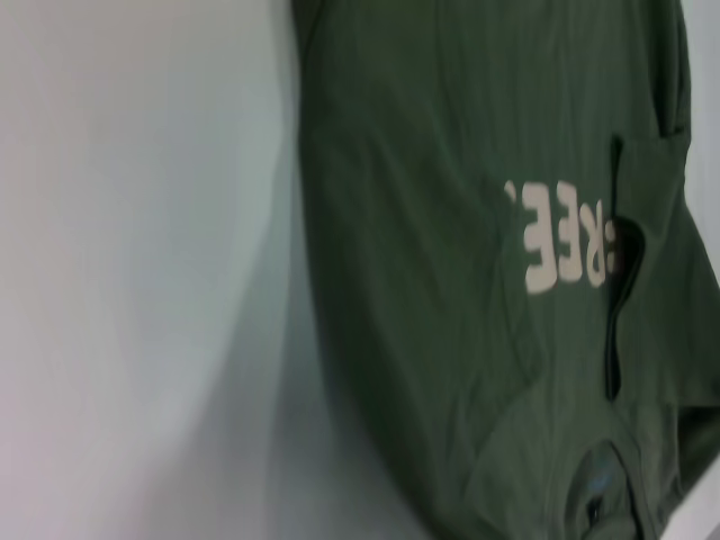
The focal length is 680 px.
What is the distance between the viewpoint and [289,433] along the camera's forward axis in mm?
204

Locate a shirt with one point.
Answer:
(450, 225)

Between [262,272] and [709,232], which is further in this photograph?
[709,232]

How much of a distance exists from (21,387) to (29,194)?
0.04 m

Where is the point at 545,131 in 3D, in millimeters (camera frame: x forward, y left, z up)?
(357, -100, 75)

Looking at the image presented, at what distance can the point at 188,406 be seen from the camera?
0.18 meters

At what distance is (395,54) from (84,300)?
0.458 feet

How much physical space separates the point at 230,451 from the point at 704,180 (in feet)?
2.00

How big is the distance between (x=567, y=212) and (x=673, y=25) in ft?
0.72

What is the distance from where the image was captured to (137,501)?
0.16m

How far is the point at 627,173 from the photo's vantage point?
450 millimetres

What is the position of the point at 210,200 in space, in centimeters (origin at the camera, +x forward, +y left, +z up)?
(18.5, 3.8, 2.0)

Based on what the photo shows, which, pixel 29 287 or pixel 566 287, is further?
pixel 566 287

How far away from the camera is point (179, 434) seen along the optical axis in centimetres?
17.3

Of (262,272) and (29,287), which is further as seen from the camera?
(262,272)

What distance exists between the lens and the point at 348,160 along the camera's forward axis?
219 millimetres

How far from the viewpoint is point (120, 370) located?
16.2 centimetres

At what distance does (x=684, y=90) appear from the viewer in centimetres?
51.7
